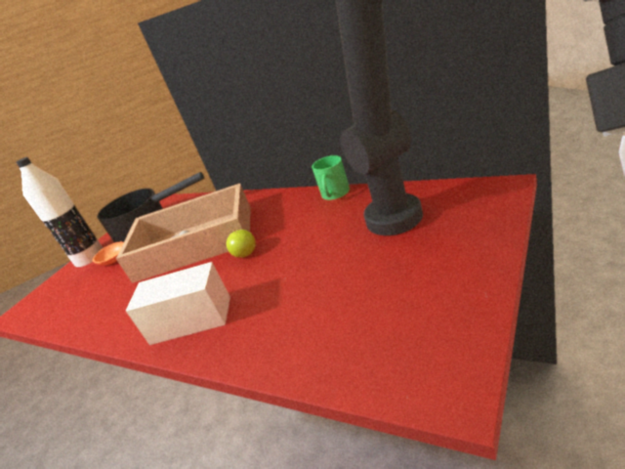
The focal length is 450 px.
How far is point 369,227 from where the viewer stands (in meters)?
0.937

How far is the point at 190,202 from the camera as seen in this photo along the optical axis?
3.926 feet

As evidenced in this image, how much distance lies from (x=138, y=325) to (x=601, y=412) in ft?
4.680

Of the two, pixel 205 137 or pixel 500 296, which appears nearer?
pixel 500 296

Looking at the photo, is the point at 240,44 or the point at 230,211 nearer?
the point at 230,211

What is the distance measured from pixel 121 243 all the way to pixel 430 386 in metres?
0.954

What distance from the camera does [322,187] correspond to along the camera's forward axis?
111.5 centimetres

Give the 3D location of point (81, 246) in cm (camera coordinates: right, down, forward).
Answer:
(-62.9, 3.3, 122.3)

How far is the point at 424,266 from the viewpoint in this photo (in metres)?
0.805

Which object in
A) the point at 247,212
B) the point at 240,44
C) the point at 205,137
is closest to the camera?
the point at 247,212

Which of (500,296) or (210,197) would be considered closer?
(500,296)

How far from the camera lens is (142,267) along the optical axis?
1.061 meters

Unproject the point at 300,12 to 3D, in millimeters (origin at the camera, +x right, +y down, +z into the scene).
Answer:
(-34, -616, 1244)

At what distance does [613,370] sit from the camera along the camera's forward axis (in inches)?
59.96

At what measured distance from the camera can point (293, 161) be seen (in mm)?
1569

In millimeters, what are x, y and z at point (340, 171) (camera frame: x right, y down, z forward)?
(68, -154, 1097)

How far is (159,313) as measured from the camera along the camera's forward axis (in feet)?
2.678

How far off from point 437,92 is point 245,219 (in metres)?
0.620

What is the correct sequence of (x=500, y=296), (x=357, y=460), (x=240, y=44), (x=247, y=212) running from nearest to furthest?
(x=500, y=296)
(x=247, y=212)
(x=240, y=44)
(x=357, y=460)

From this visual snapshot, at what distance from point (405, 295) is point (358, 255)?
163mm

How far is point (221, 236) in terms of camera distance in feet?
3.425

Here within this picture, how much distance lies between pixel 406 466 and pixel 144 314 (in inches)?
42.69

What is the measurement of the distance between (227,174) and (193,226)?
1.828 feet
